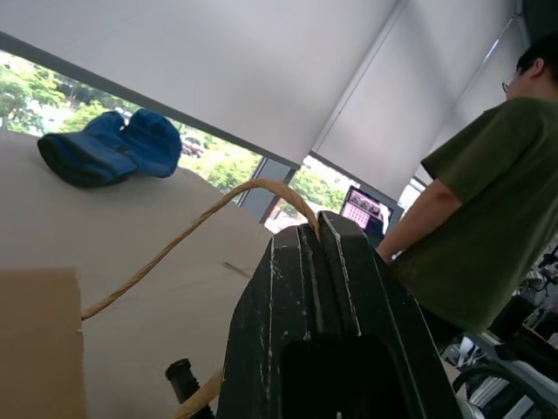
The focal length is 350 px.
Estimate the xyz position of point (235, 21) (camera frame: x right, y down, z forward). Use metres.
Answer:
(-0.120, -0.505, 0.919)

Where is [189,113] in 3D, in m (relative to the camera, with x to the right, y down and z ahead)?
(-0.257, -0.272, 0.975)

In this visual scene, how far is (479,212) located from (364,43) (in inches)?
36.05

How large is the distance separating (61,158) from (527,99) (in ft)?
3.345

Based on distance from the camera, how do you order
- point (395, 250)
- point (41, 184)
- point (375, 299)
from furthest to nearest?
point (395, 250)
point (41, 184)
point (375, 299)

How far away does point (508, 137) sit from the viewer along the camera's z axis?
2.780ft

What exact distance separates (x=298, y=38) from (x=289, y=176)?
2.457ft

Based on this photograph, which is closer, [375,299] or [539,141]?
[375,299]

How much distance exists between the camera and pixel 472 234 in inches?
35.83

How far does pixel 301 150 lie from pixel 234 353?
59.94 inches

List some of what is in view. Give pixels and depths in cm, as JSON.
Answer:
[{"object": "green shirt", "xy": [476, 218], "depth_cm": 91.0}]

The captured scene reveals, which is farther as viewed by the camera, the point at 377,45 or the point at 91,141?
the point at 377,45

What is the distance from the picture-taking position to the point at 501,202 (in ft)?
2.932

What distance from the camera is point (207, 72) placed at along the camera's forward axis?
0.941 m

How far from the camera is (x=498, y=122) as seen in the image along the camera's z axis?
86.1 cm

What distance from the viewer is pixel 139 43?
75.9 cm

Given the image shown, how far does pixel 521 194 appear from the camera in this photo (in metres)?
0.881

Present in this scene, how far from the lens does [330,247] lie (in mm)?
76
